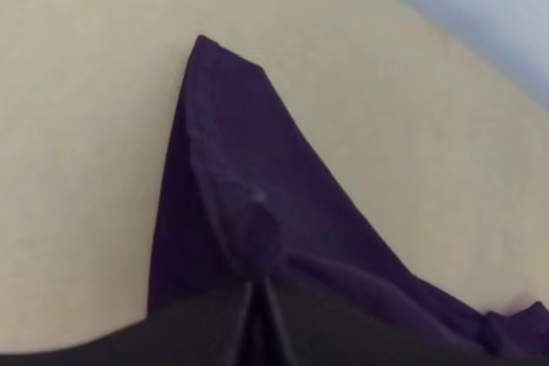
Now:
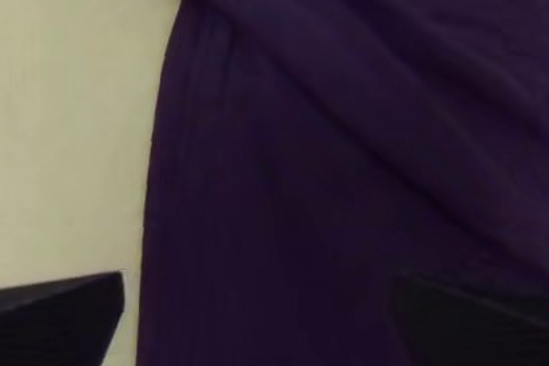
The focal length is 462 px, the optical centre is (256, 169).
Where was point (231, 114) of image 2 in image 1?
[246, 199]
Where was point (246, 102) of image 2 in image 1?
[259, 192]
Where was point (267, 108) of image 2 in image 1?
[273, 201]
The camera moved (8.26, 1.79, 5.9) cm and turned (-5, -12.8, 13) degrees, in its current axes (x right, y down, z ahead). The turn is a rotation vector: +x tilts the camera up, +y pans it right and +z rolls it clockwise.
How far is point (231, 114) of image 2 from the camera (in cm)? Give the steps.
Same point in image 1: (246, 199)
Lens distortion: small
Without the rotation = (246, 199) rotated by (5, 12.8, -13) degrees = (352, 149)
Parallax in x = 352 - 231 = 121 px
Pixels from centre = 352 - 256 = 96 px
Depth = (focal length × move right - pixels from centre × move ahead) / parallax = (462 × 8.26 - 96 × 5.9) / 121 = (3816.12 - 566.4) / 121 = 3249.72 / 121 = 26.9 cm
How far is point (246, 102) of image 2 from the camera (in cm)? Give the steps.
Same point in image 1: (259, 192)
Lens distortion: small
Without the rotation = (259, 192) rotated by (5, 12.8, -13) degrees = (364, 139)
Parallax in x = 364 - 246 = 118 px
Pixels from centre = 364 - 256 = 108 px
Depth = (focal length × move right - pixels from centre × move ahead) / parallax = (462 × 8.26 - 108 × 5.9) / 118 = (3816.12 - 637.2) / 118 = 3178.92 / 118 = 26.9 cm
